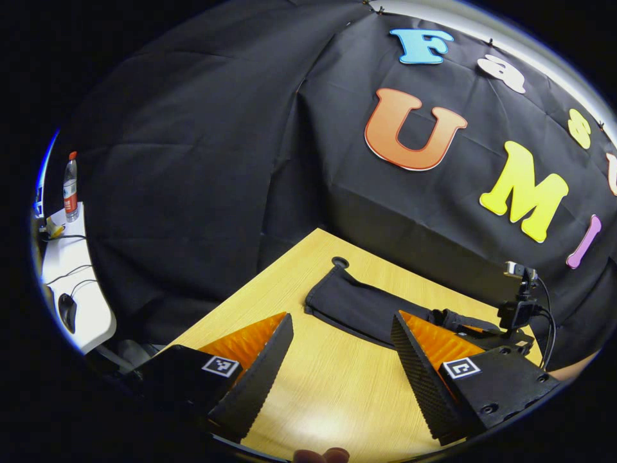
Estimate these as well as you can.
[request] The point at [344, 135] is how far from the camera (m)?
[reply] Close to 0.594 metres.
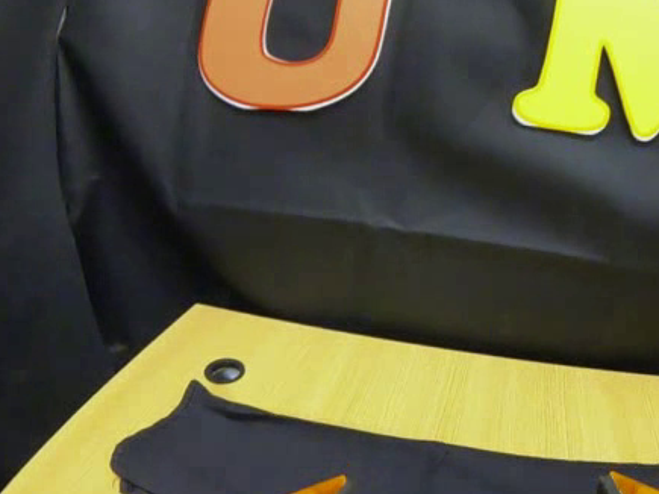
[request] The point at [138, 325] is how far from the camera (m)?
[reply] Close to 0.856 metres.
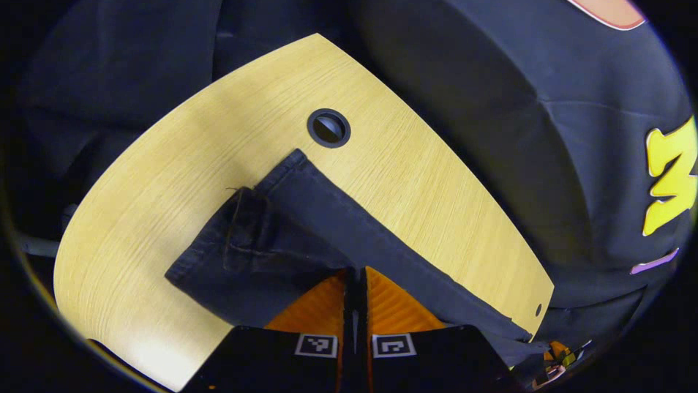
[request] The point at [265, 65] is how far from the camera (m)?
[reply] Close to 0.253 metres.
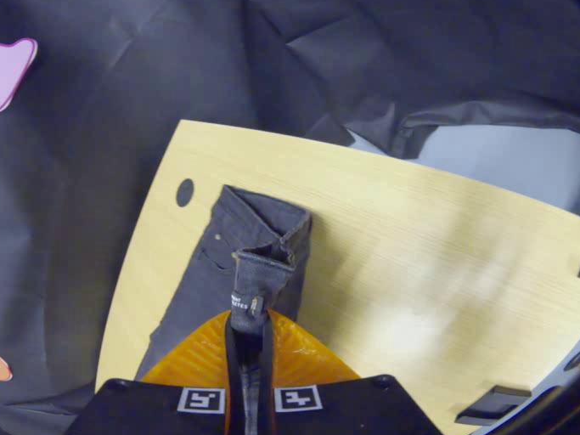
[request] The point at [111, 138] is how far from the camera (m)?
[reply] Close to 0.446 metres.
